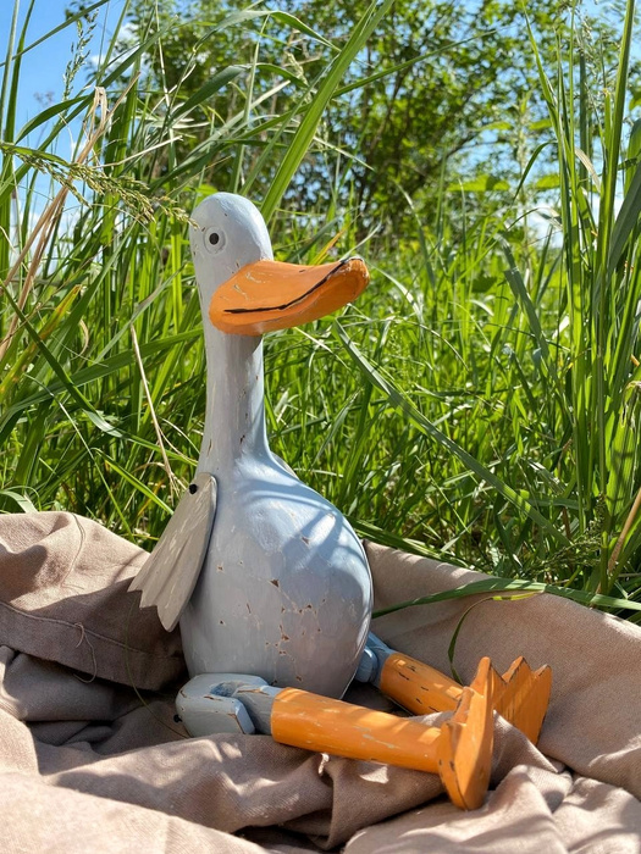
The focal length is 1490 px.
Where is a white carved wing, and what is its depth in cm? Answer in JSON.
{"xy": [178, 553], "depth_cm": 77.3}
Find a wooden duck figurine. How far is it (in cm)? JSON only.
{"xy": [291, 554], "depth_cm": 75.8}
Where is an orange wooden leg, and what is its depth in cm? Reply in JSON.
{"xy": [398, 735], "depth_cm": 69.2}
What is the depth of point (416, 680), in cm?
78.7
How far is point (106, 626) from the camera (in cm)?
81.9
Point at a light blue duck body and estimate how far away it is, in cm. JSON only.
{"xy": [258, 516], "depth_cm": 76.7}
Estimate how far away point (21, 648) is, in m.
0.788
